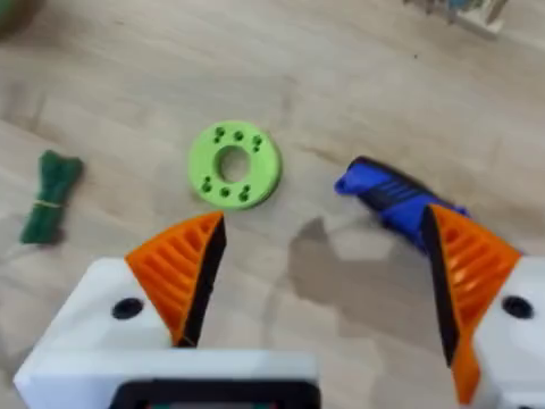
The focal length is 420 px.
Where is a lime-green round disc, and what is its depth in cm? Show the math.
Pixel: (231, 134)
Endpoints: (189, 164), (281, 164)
Apparent size = 281 − 189 = 92 px
Physical size ≈ 9.2 cm
Distance = focal length × physical size / apparent size = 420 × 9.2 / 92 = 42.0 cm
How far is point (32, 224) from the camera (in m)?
0.421
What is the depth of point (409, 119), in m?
0.416
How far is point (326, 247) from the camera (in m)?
0.415
